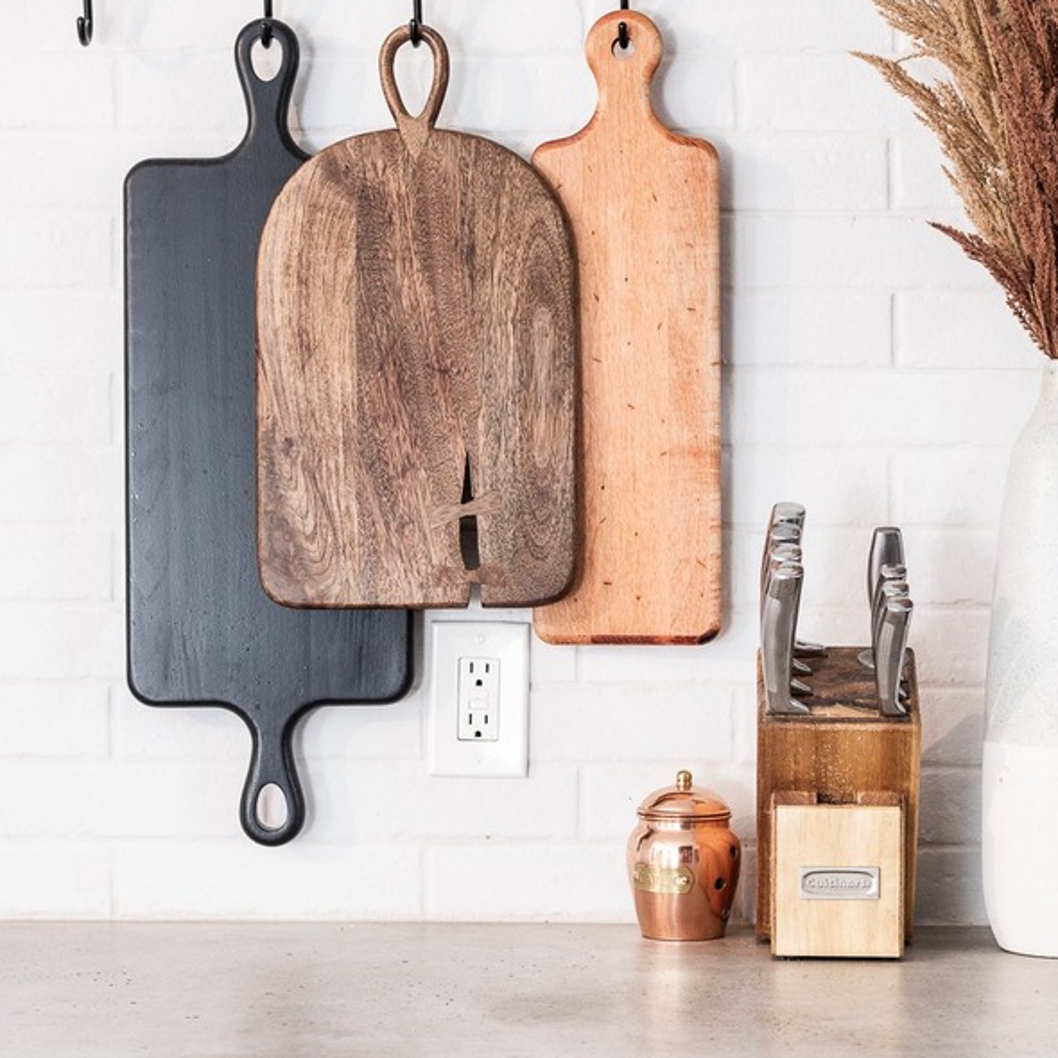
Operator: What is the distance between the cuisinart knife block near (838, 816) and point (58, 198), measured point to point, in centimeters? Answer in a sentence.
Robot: The cuisinart knife block near (838, 816) and point (58, 198) are 70 centimeters apart.
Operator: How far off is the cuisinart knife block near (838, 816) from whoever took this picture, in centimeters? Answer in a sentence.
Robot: The camera sees the cuisinart knife block near (838, 816) at a depth of 179 centimeters.
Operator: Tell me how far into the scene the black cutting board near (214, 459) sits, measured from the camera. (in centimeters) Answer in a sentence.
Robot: From the lens, the black cutting board near (214, 459) is about 195 centimeters away.
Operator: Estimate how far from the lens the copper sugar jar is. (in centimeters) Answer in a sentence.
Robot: The image puts the copper sugar jar at a depth of 185 centimeters.
